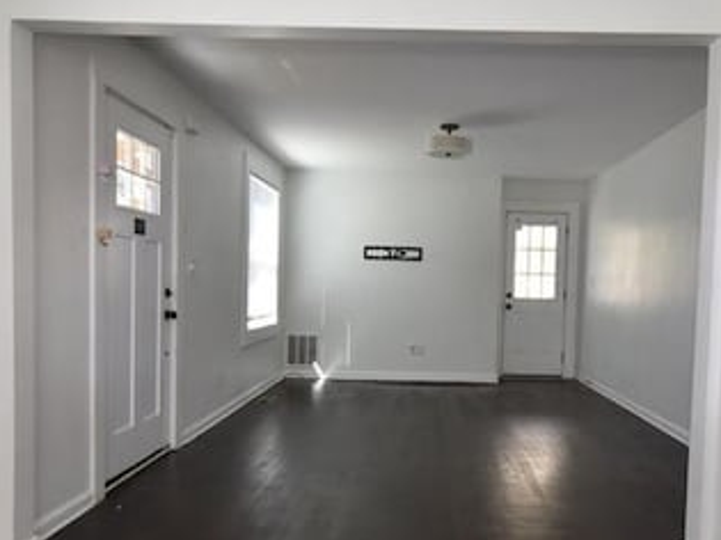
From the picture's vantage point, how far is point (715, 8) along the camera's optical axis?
2388 millimetres

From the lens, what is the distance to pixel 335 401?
19.7ft

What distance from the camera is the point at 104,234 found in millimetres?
3303

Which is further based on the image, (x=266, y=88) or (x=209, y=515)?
(x=266, y=88)

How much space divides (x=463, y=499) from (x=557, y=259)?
16.3 feet

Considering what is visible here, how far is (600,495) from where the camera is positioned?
3.28 meters

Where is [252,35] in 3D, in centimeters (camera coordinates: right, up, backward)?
(-43, 96, -264)

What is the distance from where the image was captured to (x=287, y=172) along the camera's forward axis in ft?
24.3

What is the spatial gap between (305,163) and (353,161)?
0.62 m

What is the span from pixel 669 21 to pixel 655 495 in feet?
8.24

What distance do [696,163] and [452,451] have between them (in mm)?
2893

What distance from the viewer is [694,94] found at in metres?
4.06

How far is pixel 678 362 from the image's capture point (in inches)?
180

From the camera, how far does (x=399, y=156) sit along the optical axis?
255 inches

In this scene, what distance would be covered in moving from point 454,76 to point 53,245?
2.50m

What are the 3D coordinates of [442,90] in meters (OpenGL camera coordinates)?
(0.59, 1.21, -4.20)

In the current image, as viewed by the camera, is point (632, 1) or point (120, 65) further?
point (120, 65)

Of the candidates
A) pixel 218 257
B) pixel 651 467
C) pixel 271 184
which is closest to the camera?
pixel 651 467

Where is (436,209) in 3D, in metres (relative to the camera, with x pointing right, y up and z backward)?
(0.94, 0.70, -7.26)

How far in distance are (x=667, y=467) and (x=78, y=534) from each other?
3.50 metres

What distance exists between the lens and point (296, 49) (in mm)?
3569

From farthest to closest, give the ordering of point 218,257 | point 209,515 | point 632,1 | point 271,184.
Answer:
point 271,184 > point 218,257 > point 209,515 > point 632,1
